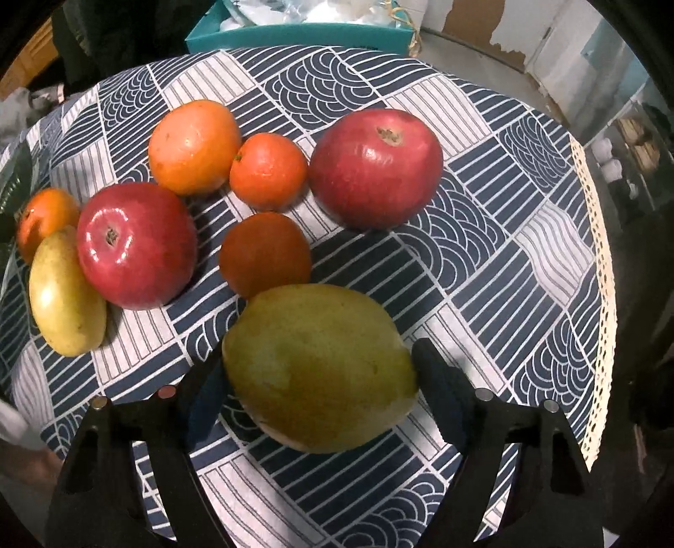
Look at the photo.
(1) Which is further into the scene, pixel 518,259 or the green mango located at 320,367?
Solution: Pixel 518,259.
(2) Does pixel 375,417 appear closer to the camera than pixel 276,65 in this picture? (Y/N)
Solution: Y.
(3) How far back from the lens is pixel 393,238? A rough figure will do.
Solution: 154 mm.
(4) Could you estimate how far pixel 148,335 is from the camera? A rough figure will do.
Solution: 130 mm.
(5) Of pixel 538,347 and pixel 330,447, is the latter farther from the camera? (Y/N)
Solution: N.
